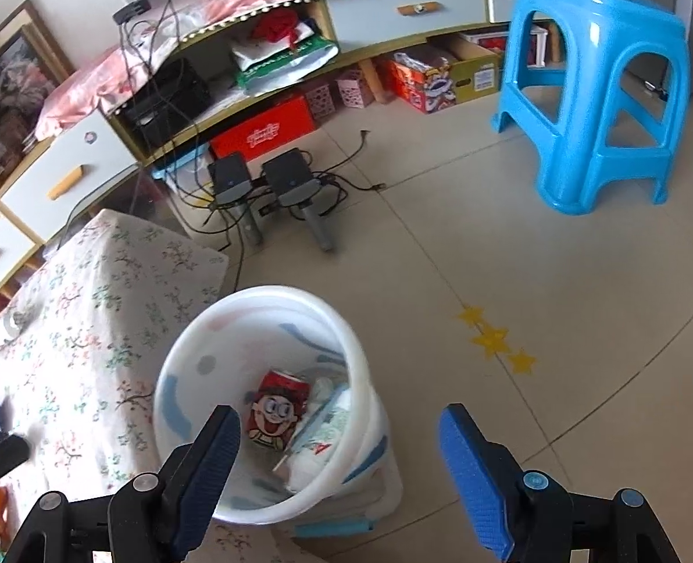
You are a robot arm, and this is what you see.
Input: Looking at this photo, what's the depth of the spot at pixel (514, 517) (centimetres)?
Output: approximately 5.8 cm
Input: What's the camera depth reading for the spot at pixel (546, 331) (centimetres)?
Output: approximately 52.5 cm
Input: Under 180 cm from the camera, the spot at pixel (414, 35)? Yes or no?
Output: yes
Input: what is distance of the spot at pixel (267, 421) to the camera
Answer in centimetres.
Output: approximately 36.7 cm
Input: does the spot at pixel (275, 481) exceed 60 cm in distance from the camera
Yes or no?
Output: no
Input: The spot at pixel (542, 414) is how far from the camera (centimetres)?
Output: approximately 45.6 cm
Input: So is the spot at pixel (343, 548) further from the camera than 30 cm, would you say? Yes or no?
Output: yes
